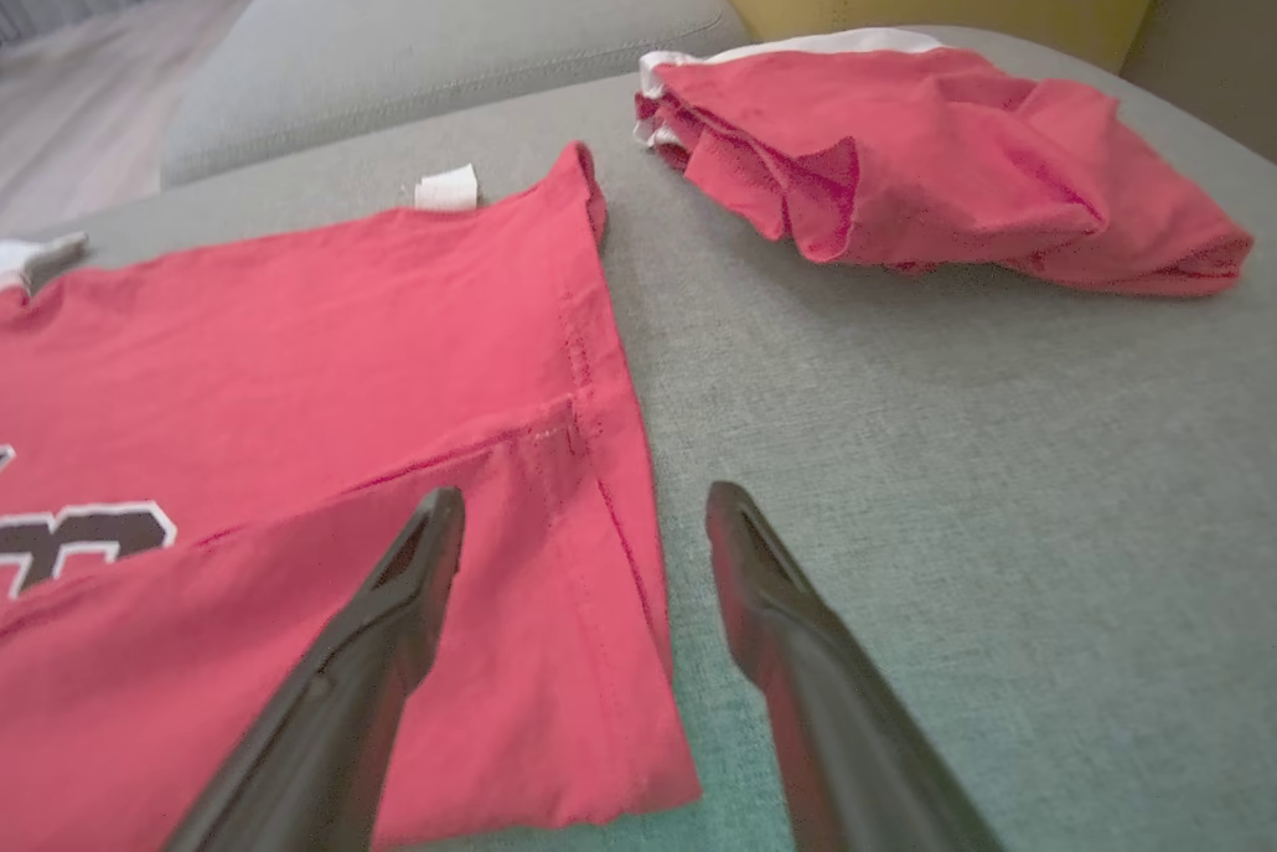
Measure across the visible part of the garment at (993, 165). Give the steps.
Real span ~ 20.3 cm
Edges: (639, 129), (1196, 186)
Span in pixels = sqrt((1196 - 639)**2 + (186 - 129)**2) = 560 px
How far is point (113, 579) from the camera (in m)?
0.162
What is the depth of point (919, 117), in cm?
18.5
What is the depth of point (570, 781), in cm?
12.8
